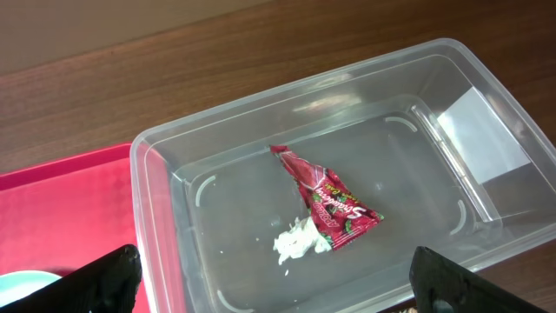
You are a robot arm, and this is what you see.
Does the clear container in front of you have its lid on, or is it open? It is open at the top, with no lid on it.
is pixel (134, 72) behind the wrapper at (330, 204) depth-wise yes
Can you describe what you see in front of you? I see a clear plastic tub on a dark wood-grain surface, with a red wrapper and a crumpled white piece of something that looks like tissue inside it. To the left is a flat pinkish-red area with part of a pale mint-coloured round item at the edge. Dark gripper fingers show at the lower left and lower right.
Estimate the true distance between the tissue at (295, 243) and the point at (155, 204). 132 mm
